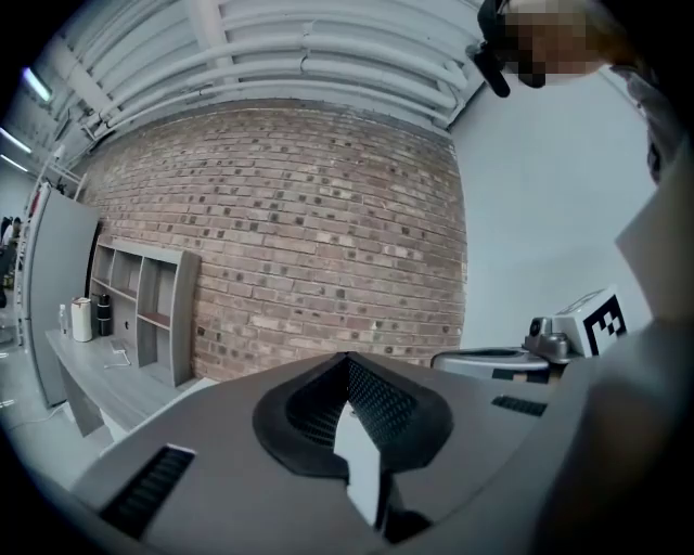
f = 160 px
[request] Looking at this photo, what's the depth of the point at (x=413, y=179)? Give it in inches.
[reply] Around 32.1 inches.
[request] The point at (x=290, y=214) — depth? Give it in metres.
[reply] I'd say 0.689 metres.
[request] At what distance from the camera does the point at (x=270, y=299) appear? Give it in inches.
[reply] It's about 25.4 inches away.
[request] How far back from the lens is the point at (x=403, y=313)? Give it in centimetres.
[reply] It's 72.9 centimetres away.
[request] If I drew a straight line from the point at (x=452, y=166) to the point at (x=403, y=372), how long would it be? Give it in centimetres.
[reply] That's roughly 134.7 centimetres.
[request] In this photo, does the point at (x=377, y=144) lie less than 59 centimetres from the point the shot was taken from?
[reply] Nope.
